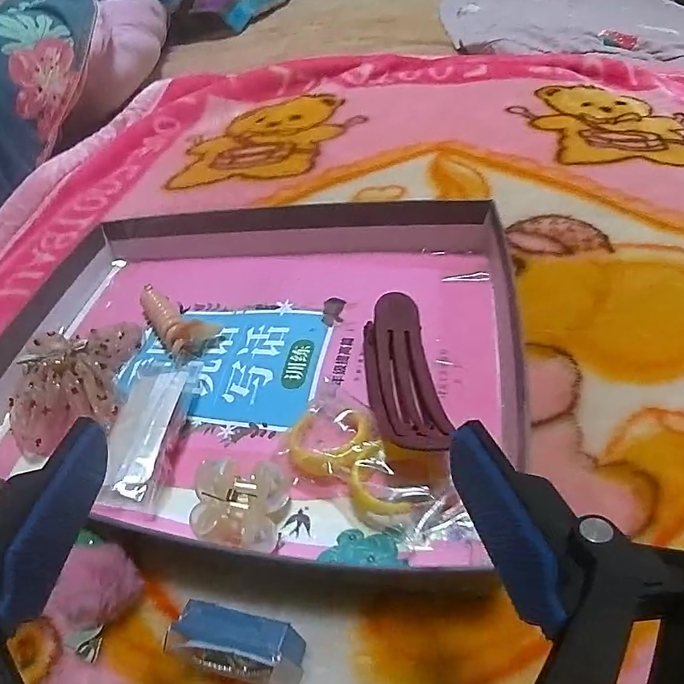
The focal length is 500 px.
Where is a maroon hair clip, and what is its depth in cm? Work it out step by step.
Pixel: (404, 380)
Endpoints: (367, 386), (429, 367)
Size in pixels = sqrt((429 - 367)^2 + (386 - 367)^2) = 65 px
True size ≈ 3.1 cm
Depth = focal length * true size / size in pixels = 500 * 3.1 / 65 = 23.8 cm
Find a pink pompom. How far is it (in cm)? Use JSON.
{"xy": [98, 582], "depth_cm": 16.3}
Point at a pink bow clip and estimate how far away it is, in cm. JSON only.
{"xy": [66, 384], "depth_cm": 26.0}
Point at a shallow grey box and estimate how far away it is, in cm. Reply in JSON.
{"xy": [509, 283], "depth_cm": 23.4}
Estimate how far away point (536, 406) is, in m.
0.216
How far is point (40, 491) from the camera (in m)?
0.084
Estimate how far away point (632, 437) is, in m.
0.182
